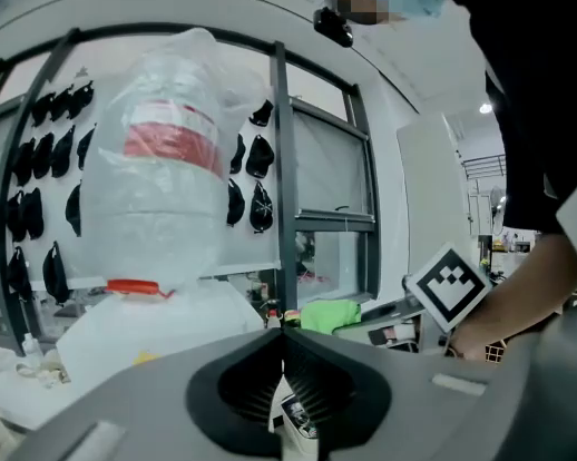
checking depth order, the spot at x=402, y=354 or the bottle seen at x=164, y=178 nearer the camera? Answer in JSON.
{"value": "spot at x=402, y=354"}
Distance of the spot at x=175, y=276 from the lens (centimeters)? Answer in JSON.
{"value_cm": 20.6}
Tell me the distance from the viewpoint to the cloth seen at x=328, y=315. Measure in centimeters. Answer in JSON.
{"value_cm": 22.2}
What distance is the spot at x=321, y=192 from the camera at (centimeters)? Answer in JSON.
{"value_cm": 111.0}
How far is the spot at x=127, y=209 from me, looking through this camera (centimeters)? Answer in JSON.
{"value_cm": 15.8}
